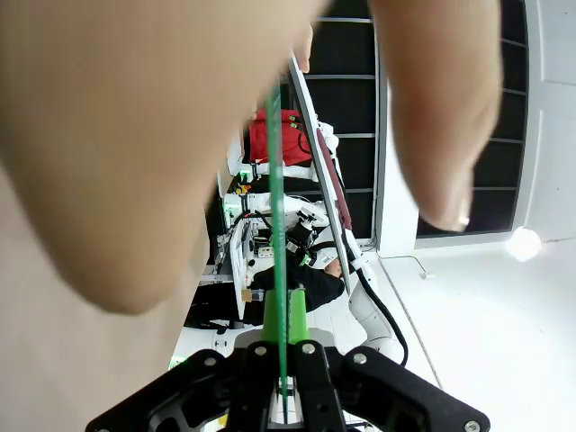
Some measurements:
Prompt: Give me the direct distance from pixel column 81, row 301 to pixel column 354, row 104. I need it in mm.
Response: roughly 4757 millimeters

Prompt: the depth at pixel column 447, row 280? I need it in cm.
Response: roughly 448.1 centimeters

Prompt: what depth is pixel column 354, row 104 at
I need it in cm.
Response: roughly 455.0 centimeters

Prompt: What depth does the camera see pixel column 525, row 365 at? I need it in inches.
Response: roughly 111.0 inches

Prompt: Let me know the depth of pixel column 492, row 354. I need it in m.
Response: roughly 3.104 meters

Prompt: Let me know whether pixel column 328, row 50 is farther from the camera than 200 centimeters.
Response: yes

